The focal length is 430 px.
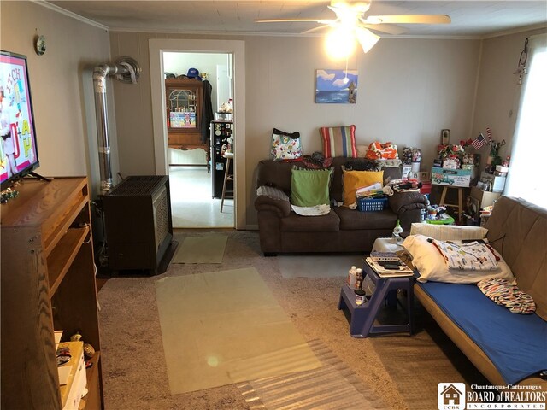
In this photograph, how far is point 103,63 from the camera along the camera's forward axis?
3986 mm

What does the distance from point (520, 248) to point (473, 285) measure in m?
0.40

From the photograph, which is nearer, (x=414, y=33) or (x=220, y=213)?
(x=414, y=33)

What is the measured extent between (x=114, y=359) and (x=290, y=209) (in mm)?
2115

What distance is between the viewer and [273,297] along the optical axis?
11.1ft

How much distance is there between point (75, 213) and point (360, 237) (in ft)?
10.0

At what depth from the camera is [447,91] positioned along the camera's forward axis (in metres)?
4.87

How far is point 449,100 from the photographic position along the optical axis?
4.89 meters

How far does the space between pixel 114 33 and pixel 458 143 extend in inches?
157

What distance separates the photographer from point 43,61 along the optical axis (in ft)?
9.90

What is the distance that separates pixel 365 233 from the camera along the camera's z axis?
165 inches

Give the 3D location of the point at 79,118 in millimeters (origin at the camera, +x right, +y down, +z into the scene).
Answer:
(-1664, -746, 3674)

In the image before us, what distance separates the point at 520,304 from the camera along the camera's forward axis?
244 centimetres

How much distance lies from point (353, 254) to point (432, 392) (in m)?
2.07

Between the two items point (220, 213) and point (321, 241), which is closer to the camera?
point (321, 241)

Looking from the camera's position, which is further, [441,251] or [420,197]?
[420,197]

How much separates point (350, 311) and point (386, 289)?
30 cm

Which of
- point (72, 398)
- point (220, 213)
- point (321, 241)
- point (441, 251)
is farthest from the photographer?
point (220, 213)

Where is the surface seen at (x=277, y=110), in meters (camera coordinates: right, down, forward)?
(0.04, -1.05, 4.75)

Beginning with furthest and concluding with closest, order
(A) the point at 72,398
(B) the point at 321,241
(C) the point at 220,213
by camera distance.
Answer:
1. (C) the point at 220,213
2. (B) the point at 321,241
3. (A) the point at 72,398

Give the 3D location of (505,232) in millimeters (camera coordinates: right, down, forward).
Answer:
(1607, 192, 2959)

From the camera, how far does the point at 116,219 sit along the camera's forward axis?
3.60 m

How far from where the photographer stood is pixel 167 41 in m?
4.47
